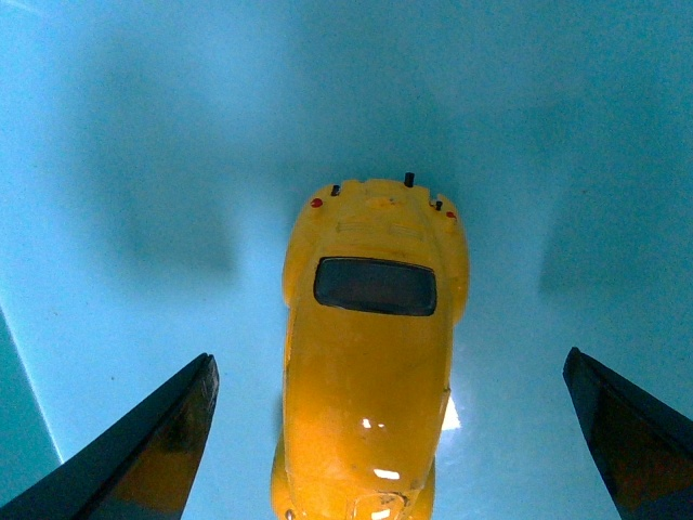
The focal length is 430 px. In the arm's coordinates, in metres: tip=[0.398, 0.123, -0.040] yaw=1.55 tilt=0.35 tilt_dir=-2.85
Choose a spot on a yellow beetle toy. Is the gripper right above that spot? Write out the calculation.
Yellow beetle toy: at (368, 356)
Going straight down, the gripper lands at: (384, 357)
Gap right in the picture ~ -0.003 m
Gap up in the picture ~ 0.008 m
Picture right, in the arm's axes = (cos(yaw), sin(yaw)) = (cos(1.55), sin(1.55)) = (0.021, 1.000)
Picture up, in the arm's axes = (-sin(yaw), cos(yaw)) = (-1.000, 0.021)
Move = gap right * picture right + gap up * picture up = -0.003 * (0.021, 1.000) + 0.008 * (-1.000, 0.021) = (-0.008, -0.003) m
Target = tip + move = (0.398, 0.123) + (-0.008, -0.003) = (0.390, 0.120) m
Length of the move = sqrt((-0.008)**2 + (-0.003)**2) = 0.009 m
Lined up (within 0.02 m)? 0.009 < 0.02, so yes
